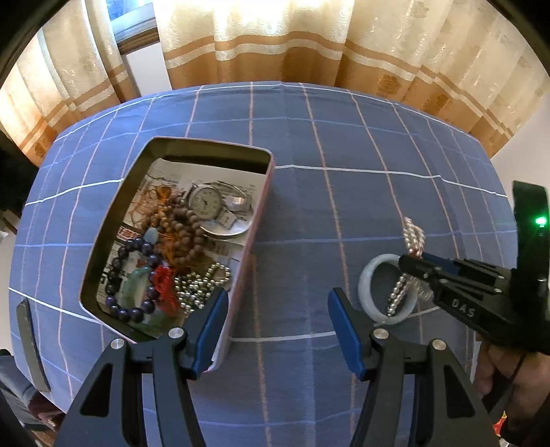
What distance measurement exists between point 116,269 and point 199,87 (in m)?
0.322

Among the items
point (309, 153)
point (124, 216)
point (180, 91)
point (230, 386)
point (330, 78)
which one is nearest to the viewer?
point (230, 386)

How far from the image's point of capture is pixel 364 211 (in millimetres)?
226

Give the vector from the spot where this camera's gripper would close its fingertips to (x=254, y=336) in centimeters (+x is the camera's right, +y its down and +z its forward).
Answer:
(-2.0, 5.5, 4.4)

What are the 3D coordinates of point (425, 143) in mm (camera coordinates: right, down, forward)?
(265, -167, 283)

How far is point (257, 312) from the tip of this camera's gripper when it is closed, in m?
0.065

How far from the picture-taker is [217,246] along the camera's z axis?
20.0cm

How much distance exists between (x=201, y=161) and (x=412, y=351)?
10.04 inches

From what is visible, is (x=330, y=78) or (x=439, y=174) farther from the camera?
(x=330, y=78)

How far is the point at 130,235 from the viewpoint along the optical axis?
0.193 metres

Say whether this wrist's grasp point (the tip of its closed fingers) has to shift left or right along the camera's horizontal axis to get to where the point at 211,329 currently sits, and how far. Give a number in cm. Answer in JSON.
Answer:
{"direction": "left", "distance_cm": 2.8}

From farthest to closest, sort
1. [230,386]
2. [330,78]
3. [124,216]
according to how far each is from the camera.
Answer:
[330,78] > [124,216] > [230,386]

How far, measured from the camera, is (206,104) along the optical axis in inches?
10.63

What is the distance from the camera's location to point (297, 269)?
7.82 inches

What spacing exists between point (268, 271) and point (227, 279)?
40mm

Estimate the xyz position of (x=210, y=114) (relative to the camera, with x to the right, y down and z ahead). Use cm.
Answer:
(-9.9, -18.1, 26.4)

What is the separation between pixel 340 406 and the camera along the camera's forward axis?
151 millimetres

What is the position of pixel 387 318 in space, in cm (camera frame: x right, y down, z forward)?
(10.7, 7.9, 17.4)

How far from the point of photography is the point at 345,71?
0.524 metres

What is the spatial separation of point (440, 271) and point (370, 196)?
0.418 feet

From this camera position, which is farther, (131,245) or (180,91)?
(180,91)

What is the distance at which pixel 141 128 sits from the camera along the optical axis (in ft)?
0.824

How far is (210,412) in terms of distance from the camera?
14.2cm

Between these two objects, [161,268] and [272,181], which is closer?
[161,268]

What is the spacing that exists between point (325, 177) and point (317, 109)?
135 millimetres

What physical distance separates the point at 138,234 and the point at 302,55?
71.7cm

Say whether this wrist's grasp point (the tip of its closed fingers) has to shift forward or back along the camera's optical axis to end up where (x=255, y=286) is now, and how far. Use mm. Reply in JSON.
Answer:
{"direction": "forward", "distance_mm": 61}
